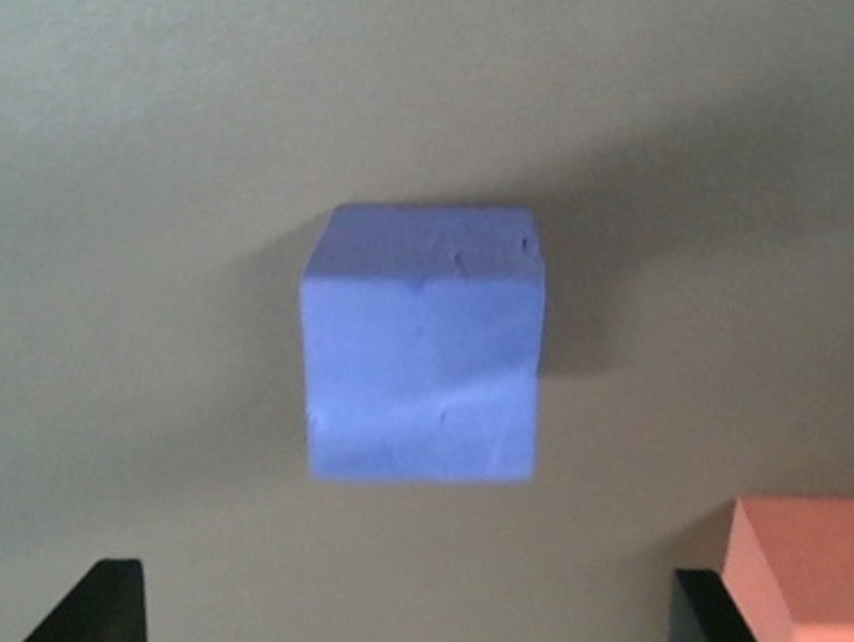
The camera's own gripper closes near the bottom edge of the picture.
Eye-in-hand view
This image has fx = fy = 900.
Please give the horizontal and the vertical move that line up the jaws with the blue block seen at (423, 299).
a) right 0 mm, down 51 mm b) right 0 mm, up 51 mm
Answer: b
Does the orange cube seen at (850, 599) lie closer than 400 mm to the tips of the claw?
a) Yes b) No
Answer: a
